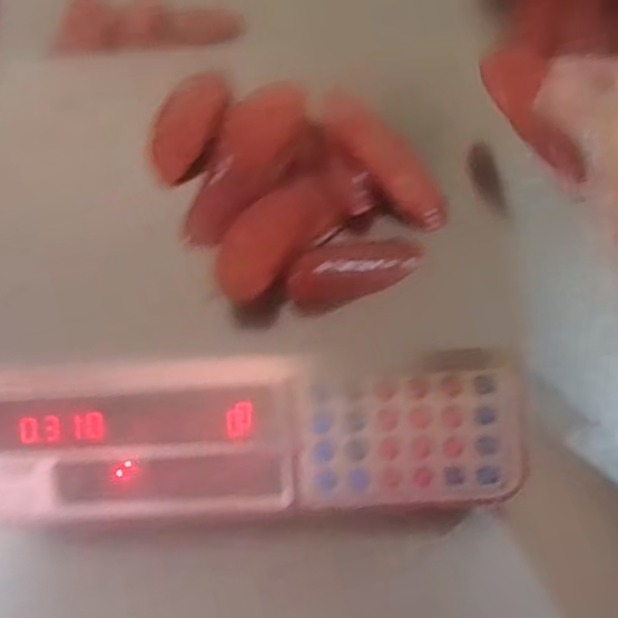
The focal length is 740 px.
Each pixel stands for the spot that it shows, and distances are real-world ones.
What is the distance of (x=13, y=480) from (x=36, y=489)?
1.4 cm

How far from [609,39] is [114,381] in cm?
44.7

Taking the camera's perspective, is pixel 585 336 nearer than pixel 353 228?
No

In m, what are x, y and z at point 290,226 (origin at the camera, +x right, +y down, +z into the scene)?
(-0.011, -0.047, 0.425)

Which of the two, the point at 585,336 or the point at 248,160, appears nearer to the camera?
the point at 248,160

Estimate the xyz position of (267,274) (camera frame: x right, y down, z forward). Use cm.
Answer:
(-2.3, -1.9, 41.6)

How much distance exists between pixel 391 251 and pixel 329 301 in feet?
0.155

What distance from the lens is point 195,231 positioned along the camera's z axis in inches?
18.00

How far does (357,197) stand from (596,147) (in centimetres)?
14.2

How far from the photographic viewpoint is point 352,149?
1.459ft

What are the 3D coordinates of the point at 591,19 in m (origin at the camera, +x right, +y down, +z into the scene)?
(0.227, -0.233, 0.571)

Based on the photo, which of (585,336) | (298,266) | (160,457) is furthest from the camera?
(585,336)

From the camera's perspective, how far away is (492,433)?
1.410ft

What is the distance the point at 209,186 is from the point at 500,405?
21.8cm

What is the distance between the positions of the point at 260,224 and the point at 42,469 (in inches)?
7.85

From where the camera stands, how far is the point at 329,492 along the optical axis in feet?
1.447

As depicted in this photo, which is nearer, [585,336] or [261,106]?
[261,106]

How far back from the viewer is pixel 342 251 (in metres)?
0.424

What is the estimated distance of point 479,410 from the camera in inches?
16.78

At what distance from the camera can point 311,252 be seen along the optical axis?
423 mm

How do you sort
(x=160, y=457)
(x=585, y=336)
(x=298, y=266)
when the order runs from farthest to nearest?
(x=585, y=336)
(x=160, y=457)
(x=298, y=266)

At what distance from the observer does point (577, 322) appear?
534 millimetres

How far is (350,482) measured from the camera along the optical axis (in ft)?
1.434
